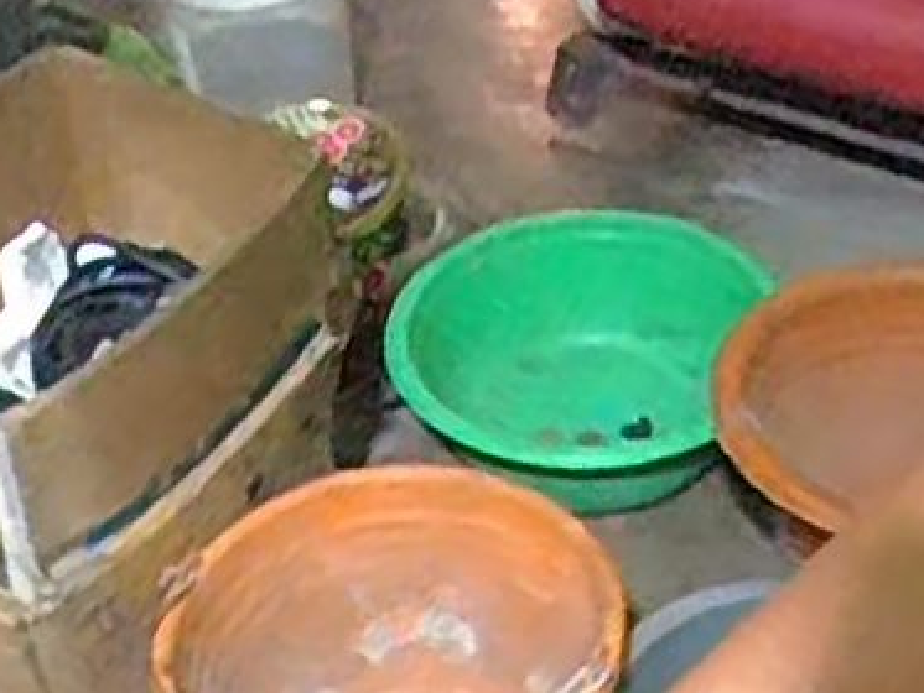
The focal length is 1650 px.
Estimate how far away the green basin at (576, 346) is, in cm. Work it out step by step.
Edge pixels: (400, 289), (773, 289)
Physical span ~ 27.6 cm
Apparent span = 773 - 400 = 373 px
Depth = focal length * physical span / apparent span = 1650 * 27.6 / 373 = 122.1 cm
